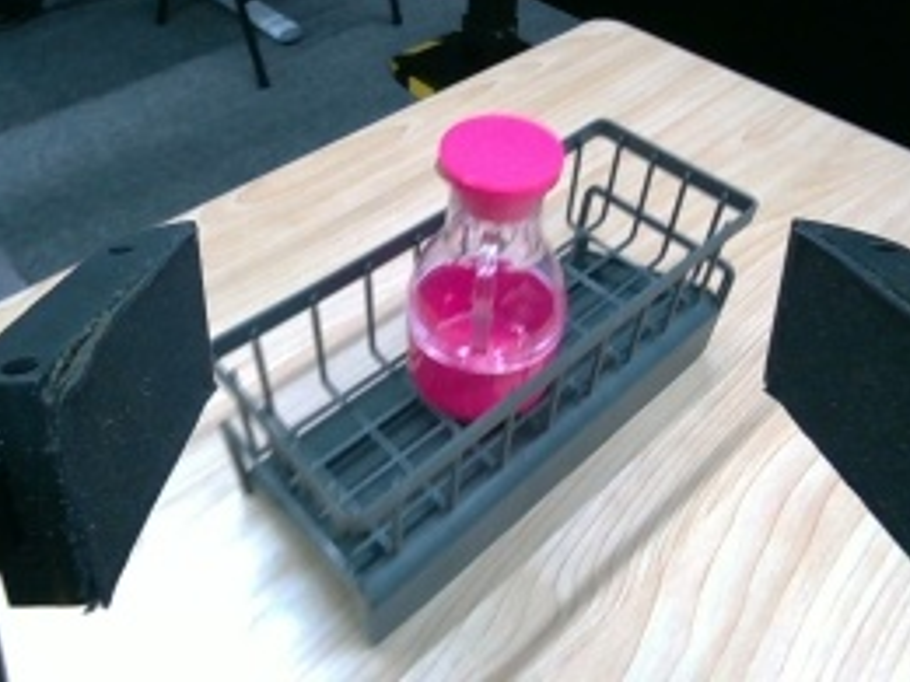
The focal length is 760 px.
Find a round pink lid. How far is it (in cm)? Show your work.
Pixel: (498, 166)
Edge pixels: (439, 167), (561, 167)
Apparent size = 561 - 439 = 122 px
Actual size ~ 4.0 cm
Depth = focal length * actual size / apparent size = 760 * 4.0 / 122 = 24.9 cm
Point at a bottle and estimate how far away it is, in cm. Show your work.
Pixel: (484, 309)
Edge pixels: (414, 269), (558, 269)
Apparent size = 558 - 414 = 144 px
Actual size ~ 5.4 cm
Depth = focal length * actual size / apparent size = 760 * 5.4 / 144 = 28.5 cm
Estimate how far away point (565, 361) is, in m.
0.277
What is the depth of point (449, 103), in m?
0.581
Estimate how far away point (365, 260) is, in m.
0.309
